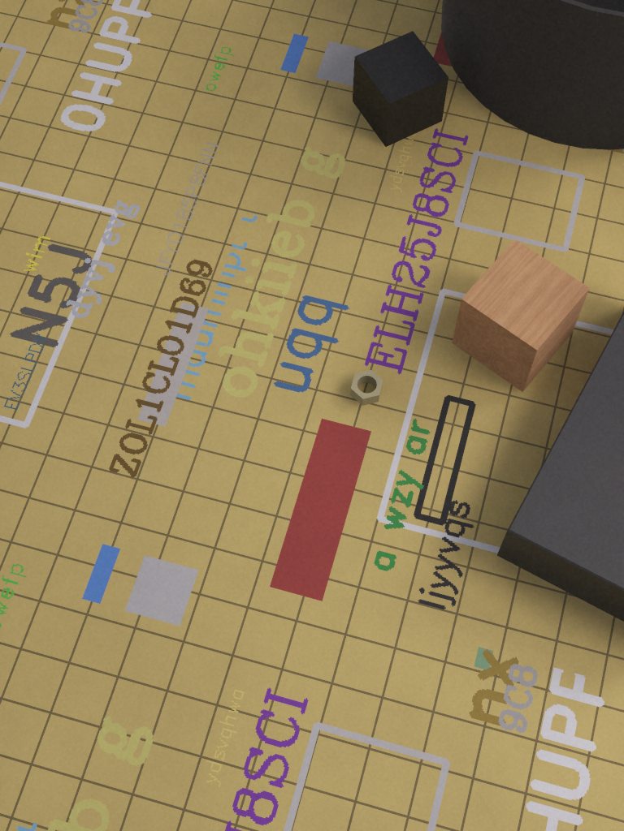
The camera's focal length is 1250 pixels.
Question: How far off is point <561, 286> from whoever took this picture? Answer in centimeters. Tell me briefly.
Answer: 66.5 cm.

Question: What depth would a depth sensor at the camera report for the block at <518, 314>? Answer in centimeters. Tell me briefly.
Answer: Maybe 65.7 cm.

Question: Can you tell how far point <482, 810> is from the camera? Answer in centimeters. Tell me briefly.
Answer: Roughly 59.6 cm.

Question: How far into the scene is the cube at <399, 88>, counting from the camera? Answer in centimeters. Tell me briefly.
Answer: 73.2 cm or so.

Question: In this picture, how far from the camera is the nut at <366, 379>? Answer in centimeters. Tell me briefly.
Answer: Close to 69.1 cm.

